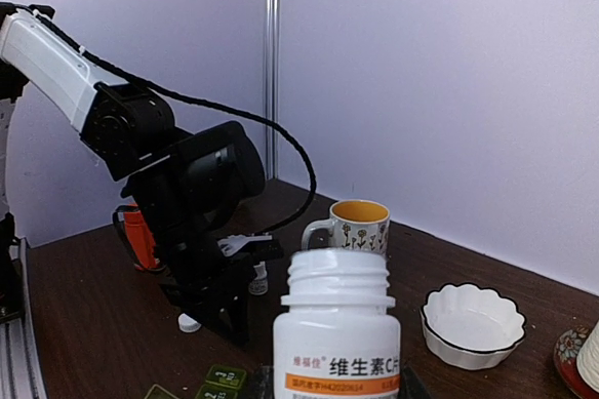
**Which of the image's two halves, right or left, should you print if you want the white scalloped bowl @ (473, 325) out of the print?**
left

**A puck slides from the white scalloped bowl @ (473, 325) horizontally toward the left border of the image. Will it go over the image's central vertical line?**
yes

**A gripper starting at the camera moves straight at a fixed speed. Which of the cream flower-patterned mug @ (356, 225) or the white bottle @ (338, 337) takes less time to reach?**
the white bottle

**Suppose both were swapped for identical balls at the same spots. Which ball would appear larger, the white bottle @ (338, 337) or the cream flower-patterned mug?**
the white bottle

